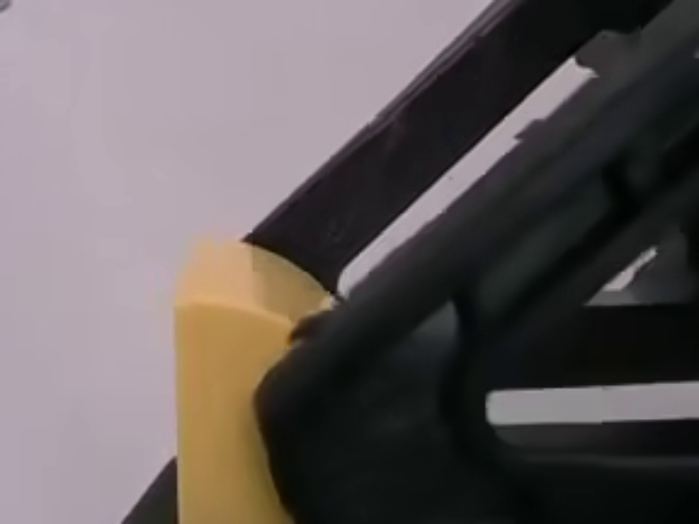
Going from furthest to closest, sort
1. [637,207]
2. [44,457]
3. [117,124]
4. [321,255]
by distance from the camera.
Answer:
[117,124]
[44,457]
[321,255]
[637,207]

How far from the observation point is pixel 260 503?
7.6 centimetres

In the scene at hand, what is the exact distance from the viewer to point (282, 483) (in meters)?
0.07

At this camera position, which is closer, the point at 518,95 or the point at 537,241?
the point at 537,241

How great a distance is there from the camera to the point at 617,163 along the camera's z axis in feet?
0.21

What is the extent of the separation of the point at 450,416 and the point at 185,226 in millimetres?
269

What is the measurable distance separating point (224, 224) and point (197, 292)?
0.25 metres

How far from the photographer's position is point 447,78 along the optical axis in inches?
4.24

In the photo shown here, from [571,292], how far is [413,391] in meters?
0.01

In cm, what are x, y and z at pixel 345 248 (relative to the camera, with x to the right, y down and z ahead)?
(-0.1, -0.2, 10.7)

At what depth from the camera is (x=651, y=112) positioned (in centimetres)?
6.2

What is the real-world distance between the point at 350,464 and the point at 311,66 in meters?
0.32

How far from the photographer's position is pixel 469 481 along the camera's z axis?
68mm

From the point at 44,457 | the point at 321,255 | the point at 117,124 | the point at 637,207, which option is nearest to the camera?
the point at 637,207

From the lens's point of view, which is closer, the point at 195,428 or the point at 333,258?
the point at 195,428

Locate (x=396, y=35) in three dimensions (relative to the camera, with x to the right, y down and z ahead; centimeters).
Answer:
(1.9, -9.4, 38.8)

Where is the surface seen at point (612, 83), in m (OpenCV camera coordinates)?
(0.018, -0.012, 0.065)

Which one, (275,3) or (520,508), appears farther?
(275,3)

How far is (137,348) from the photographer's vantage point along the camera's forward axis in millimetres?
298

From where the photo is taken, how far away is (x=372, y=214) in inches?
4.23

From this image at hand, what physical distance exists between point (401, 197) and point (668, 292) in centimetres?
3.8

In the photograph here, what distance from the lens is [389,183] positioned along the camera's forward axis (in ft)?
0.35

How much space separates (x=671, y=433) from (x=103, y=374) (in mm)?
241
